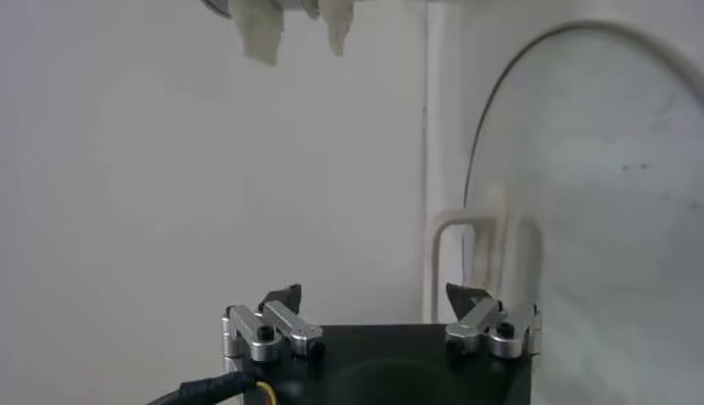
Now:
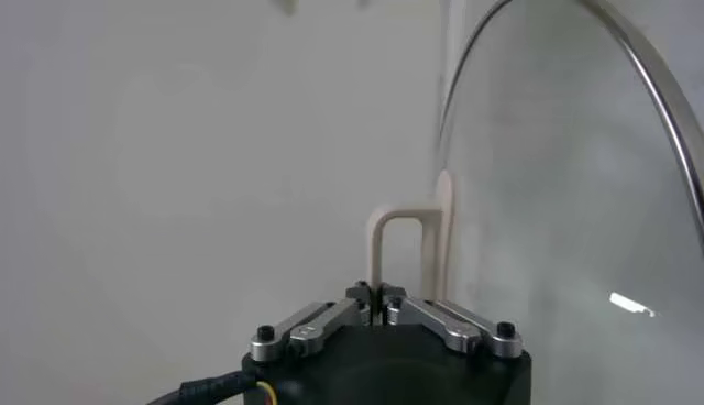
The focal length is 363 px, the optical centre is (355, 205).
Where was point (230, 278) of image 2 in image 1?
[227, 303]
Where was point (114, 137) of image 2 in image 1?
[114, 169]
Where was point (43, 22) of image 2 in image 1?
[48, 65]
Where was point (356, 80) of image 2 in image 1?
[344, 110]
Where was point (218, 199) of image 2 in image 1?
[214, 226]
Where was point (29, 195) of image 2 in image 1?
[32, 227]
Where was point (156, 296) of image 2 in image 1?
[156, 322]
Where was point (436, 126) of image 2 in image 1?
[421, 151]
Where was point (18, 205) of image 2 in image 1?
[22, 237]
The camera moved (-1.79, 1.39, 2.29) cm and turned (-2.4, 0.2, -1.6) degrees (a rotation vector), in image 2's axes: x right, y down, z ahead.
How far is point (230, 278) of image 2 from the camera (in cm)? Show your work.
Match in image 1: (227, 303)
Lens distortion: small
With the camera's turn undone = (227, 303) rotated by (2.4, -0.2, 1.6) degrees = (224, 283)
Shift in x = 224 − 230 = -6 px, too small to triangulate
Estimated depth ≈ 64.7 cm
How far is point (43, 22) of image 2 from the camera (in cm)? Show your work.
Match in image 1: (48, 65)
Lens distortion: small
With the camera's turn undone = (48, 65) rotated by (2.4, -0.2, 1.6) degrees = (45, 38)
Shift in y = 38 − 22 = 16 px
Pixels from centre = 38 − 205 = -167 px
Depth = (focal length × move down − pixels from centre × move ahead) / shift = (363 × 1.39 − (-167) × 2.29) / 16 = (504.57 − (-382.43)) / 16 = 887 / 16 = 55.4 cm
